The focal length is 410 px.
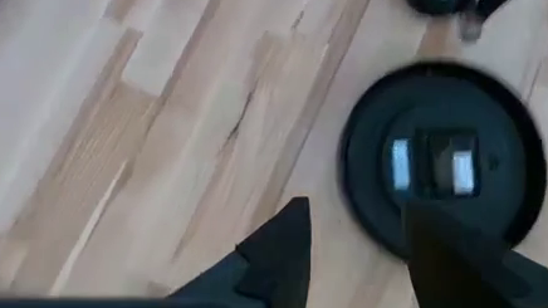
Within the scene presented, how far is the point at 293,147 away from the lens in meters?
0.407

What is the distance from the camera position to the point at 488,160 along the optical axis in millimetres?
371

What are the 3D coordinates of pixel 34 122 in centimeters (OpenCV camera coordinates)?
(-22.4, -3.0, 41.2)

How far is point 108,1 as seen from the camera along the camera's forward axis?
42.7 centimetres

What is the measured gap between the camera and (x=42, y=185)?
0.404 m

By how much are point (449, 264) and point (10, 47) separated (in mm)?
467

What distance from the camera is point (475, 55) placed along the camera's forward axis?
16.43 inches

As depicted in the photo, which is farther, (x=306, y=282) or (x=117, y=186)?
(x=117, y=186)

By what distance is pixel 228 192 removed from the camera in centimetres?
40.2

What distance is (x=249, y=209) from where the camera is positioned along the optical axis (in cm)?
39.9

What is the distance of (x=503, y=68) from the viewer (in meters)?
0.415

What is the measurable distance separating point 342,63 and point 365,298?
0.777 ft

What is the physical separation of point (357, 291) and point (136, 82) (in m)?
0.297

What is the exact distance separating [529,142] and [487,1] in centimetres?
19.5

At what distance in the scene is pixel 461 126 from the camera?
37.5cm

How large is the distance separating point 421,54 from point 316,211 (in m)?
0.201

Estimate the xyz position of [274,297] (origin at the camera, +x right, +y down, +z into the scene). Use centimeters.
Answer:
(0.0, 2.1, 6.1)

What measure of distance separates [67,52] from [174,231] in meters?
0.205

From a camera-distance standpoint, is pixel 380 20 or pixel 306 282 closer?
pixel 306 282

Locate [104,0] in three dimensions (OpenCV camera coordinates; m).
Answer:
(-0.168, -0.154, 0.427)

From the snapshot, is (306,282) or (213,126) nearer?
(306,282)
